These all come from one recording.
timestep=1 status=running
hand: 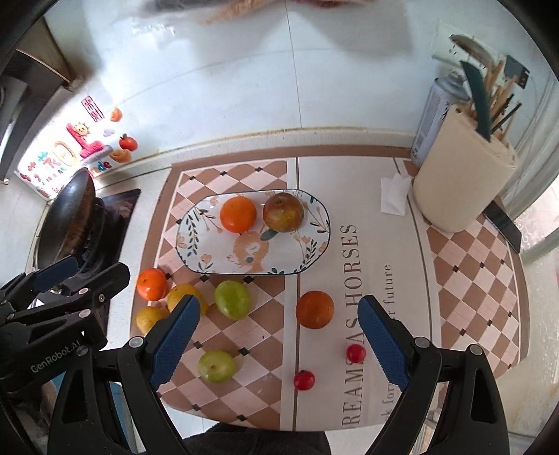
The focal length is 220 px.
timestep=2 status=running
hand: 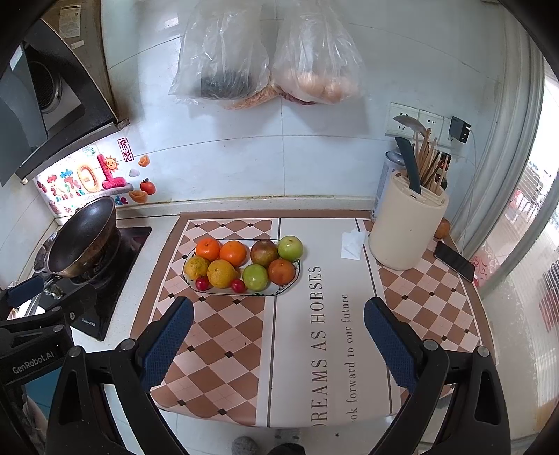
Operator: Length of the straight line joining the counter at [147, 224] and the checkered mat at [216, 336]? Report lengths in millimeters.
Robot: 481
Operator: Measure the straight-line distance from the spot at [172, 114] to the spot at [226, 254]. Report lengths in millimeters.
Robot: 384
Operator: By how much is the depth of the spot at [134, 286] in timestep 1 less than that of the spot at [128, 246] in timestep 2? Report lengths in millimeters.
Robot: 196
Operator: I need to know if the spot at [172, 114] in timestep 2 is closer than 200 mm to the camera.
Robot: no
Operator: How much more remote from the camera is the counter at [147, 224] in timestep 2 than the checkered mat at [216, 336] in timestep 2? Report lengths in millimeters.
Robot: 253
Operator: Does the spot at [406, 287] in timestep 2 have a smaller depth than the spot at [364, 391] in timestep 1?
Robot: no
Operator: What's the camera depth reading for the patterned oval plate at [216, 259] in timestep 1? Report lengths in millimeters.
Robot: 368
